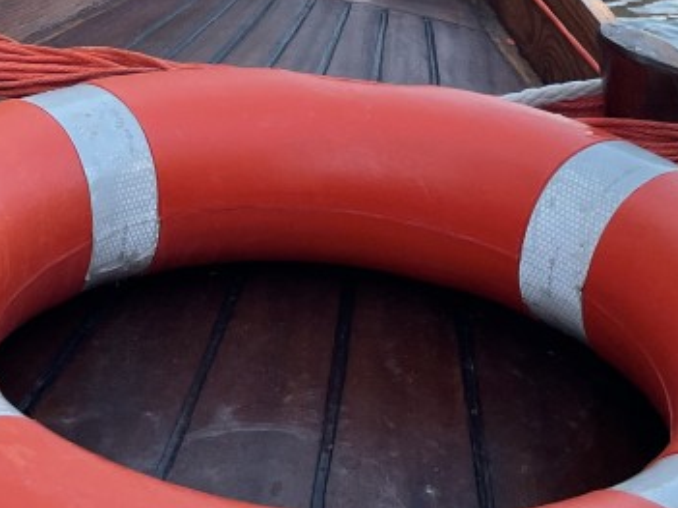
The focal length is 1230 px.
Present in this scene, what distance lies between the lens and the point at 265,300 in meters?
1.85

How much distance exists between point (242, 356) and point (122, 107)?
0.41 metres

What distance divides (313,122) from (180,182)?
22 centimetres

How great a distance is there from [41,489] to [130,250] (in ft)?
2.37

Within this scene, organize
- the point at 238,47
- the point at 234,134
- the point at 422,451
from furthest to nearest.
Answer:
the point at 238,47
the point at 234,134
the point at 422,451

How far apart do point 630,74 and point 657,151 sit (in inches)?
5.3

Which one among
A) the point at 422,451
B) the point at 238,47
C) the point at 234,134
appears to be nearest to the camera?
the point at 422,451

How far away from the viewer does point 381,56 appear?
3093 mm

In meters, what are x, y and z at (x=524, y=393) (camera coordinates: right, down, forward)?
(0.25, 0.18, 1.67)

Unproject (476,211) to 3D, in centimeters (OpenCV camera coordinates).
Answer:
(19, -6, 175)

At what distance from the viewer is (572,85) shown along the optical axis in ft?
6.91

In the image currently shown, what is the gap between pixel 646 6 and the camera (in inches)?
272

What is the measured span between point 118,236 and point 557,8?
180cm

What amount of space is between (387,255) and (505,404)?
32 centimetres

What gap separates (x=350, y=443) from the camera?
154cm

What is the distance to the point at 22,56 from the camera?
85.9 inches

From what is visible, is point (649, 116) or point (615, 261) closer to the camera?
point (615, 261)

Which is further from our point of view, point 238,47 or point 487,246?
point 238,47

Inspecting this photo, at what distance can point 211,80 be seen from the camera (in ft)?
6.14

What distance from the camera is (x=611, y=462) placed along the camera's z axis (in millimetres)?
1531

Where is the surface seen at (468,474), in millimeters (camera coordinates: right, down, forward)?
(154, 263, 1498)

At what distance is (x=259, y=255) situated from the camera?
6.23 ft

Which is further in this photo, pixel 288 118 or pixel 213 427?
pixel 288 118
